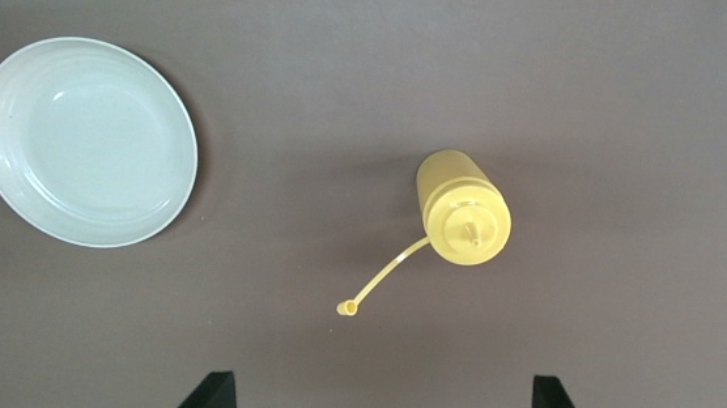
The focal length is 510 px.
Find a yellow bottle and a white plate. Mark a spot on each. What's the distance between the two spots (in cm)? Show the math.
Yellow bottle: at (466, 215), depth ≈ 35.6 cm
White plate: at (97, 135), depth ≈ 49.0 cm
Difference in the image plane ≈ 35.6 cm
Depth difference = 49.0 − 35.6 = 13.4 cm
Distance = √(difference in the image plane² + depth difference²) = √(35.6² + 13.4²) = 38.0 cm
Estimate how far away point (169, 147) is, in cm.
49.5
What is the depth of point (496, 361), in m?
0.582
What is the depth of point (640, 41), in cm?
50.0
